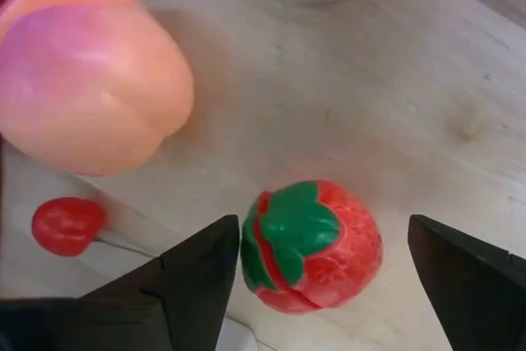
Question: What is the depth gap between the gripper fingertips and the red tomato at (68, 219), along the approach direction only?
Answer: The red tomato at (68, 219) is 0.02 meters ahead.

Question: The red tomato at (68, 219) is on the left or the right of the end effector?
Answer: Should be left.

